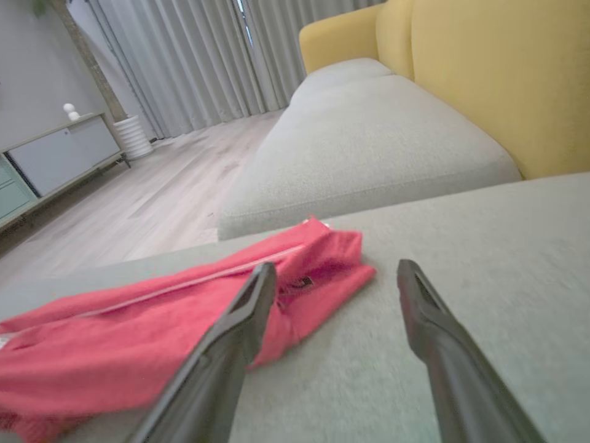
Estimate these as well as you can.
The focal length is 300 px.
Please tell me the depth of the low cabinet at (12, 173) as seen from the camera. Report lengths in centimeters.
200.6

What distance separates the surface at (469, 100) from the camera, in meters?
0.699

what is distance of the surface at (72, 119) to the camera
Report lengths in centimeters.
274.6

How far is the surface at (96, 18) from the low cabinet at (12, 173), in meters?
2.234

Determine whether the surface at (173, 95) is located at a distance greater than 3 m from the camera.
Yes.

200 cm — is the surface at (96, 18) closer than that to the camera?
No.

